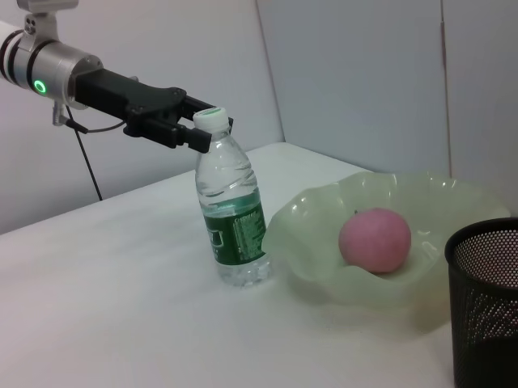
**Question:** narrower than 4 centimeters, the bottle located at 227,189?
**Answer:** nope

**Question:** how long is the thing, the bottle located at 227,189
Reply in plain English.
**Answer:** close to 18.4 centimeters

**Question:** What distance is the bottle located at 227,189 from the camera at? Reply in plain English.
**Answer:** About 45.6 centimeters from the camera.

